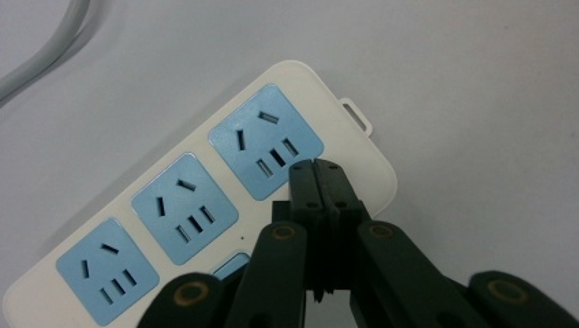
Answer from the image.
* **the surface at (447,32) depth from viewpoint:** 13.9cm.
* **the white power strip near (206,198) depth from viewpoint:** 11.7cm.
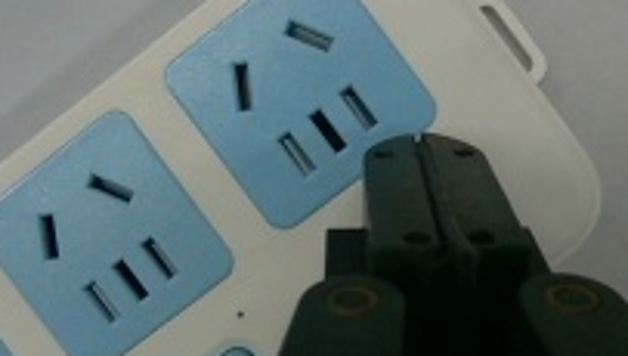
* **the white power strip near (174,178) depth from viewpoint:** 11.5cm.
* **the surface at (505,221) depth from viewpoint:** 7.9cm.
